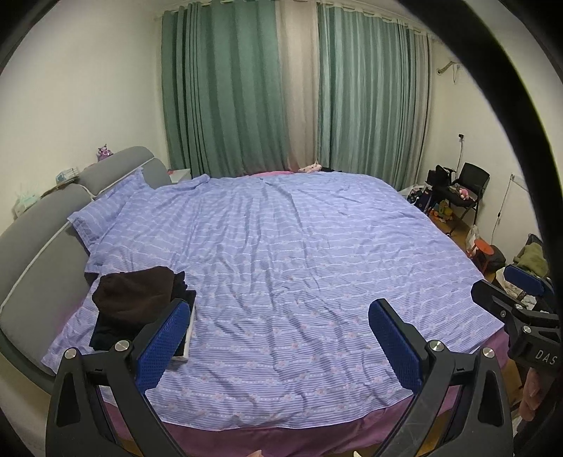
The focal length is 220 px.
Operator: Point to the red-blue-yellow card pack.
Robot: No red-blue-yellow card pack in this image
Operator: How far is the point at 165,252 from me, looking through this camera?
Robot: 71.9 centimetres
